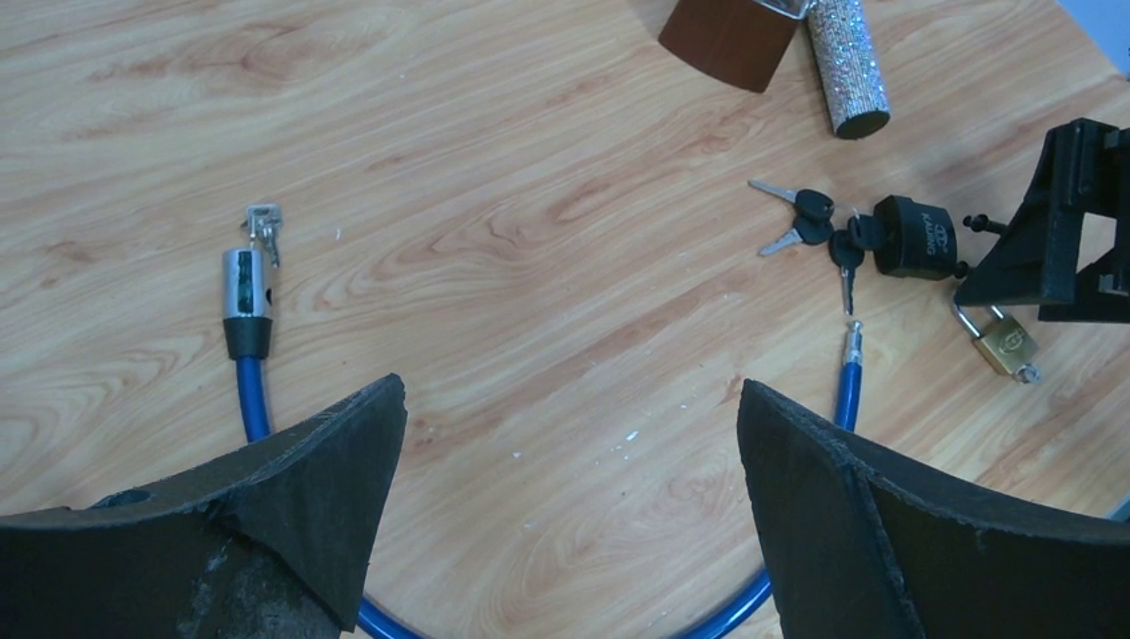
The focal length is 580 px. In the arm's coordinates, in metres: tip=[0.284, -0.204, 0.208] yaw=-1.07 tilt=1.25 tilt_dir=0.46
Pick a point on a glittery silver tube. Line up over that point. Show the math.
Glittery silver tube: pixel (853, 89)
Spot straight below the gripper: (522, 471)
Error right in the image ~ 0.228 m
Error up in the image ~ 0.275 m
Image right, in the arm's axes = (cos(yaw), sin(yaw)) = (cos(-1.07), sin(-1.07)) = (0.480, -0.877)
Image up, in the arm's axes = (-sin(yaw), cos(yaw)) = (0.877, 0.480)
Move = error right * image right + error up * image up = 0.228 * (0.480, -0.877) + 0.275 * (0.877, 0.480) = (0.351, -0.068) m
Target = tip + move = (0.284, -0.204) + (0.351, -0.068) = (0.635, -0.272) m
Length of the move = sqrt(0.351**2 + (-0.068)**2) = 0.358 m
Lined up already (within 0.02 m)? 0.358 >= 0.02, so no
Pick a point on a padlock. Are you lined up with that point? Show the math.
Padlock: pixel (1006, 345)
Spot straight below the gripper: (522, 471)
Error right in the image ~ 0.339 m
Error up in the image ~ 0.095 m
Image right, in the arm's axes = (cos(yaw), sin(yaw)) = (cos(-1.07), sin(-1.07)) = (0.480, -0.877)
Image up, in the arm's axes = (-sin(yaw), cos(yaw)) = (0.877, 0.480)
Move = error right * image right + error up * image up = 0.339 * (0.480, -0.877) + 0.095 * (0.877, 0.480) = (0.246, -0.252) m
Target = tip + move = (0.284, -0.204) + (0.246, -0.252) = (0.530, -0.456) m
Length of the move = sqrt(0.246**2 + (-0.252)**2) = 0.352 m
Lined up (within 0.02 m)? 0.352 >= 0.02, so no
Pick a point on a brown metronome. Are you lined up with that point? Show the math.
Brown metronome: pixel (728, 36)
Spot straight below the gripper: (522, 471)
Error right in the image ~ 0.132 m
Error up in the image ~ 0.304 m
Image right, in the arm's axes = (cos(yaw), sin(yaw)) = (cos(-1.07), sin(-1.07)) = (0.480, -0.877)
Image up, in the arm's axes = (-sin(yaw), cos(yaw)) = (0.877, 0.480)
Move = error right * image right + error up * image up = 0.132 * (0.480, -0.877) + 0.304 * (0.877, 0.480) = (0.330, 0.030) m
Target = tip + move = (0.284, -0.204) + (0.330, 0.030) = (0.614, -0.174) m
Length of the move = sqrt(0.330**2 + 0.030**2) = 0.331 m
Lined up (within 0.02 m)? 0.331 >= 0.02, so no
